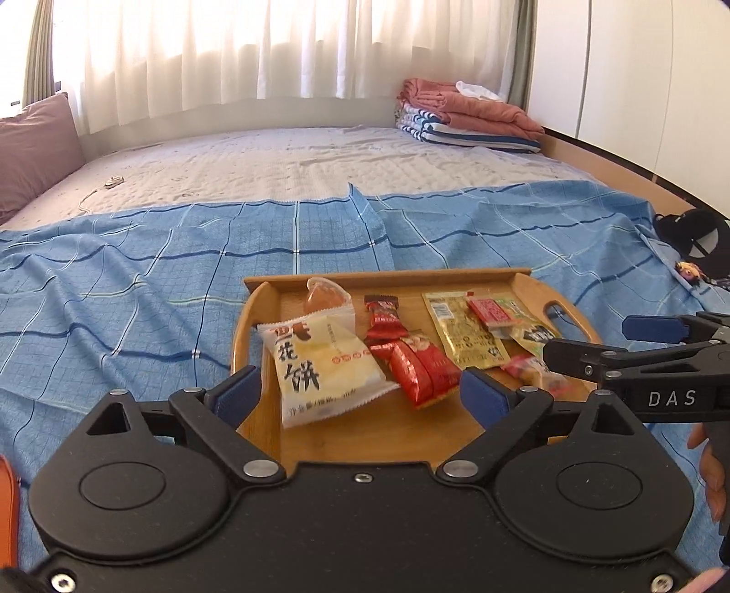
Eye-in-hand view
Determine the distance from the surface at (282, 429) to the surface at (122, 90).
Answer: ~1.603m
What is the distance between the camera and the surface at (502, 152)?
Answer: ~1.173m
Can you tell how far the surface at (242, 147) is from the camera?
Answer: ~1.077m
